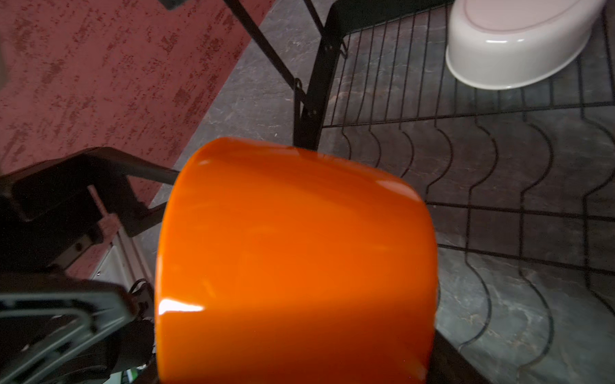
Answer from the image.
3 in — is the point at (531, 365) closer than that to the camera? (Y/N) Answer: N.
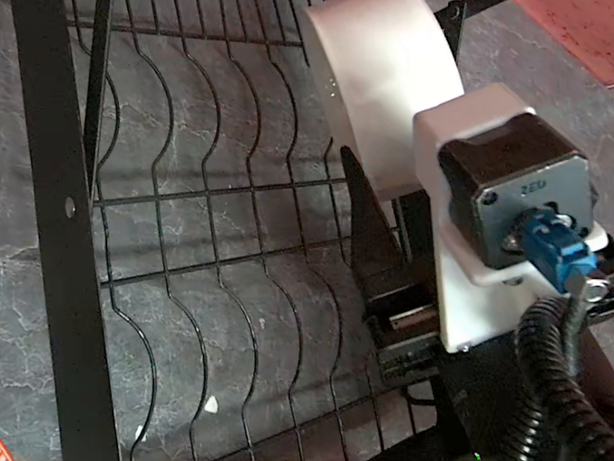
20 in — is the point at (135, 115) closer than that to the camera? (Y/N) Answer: Y.
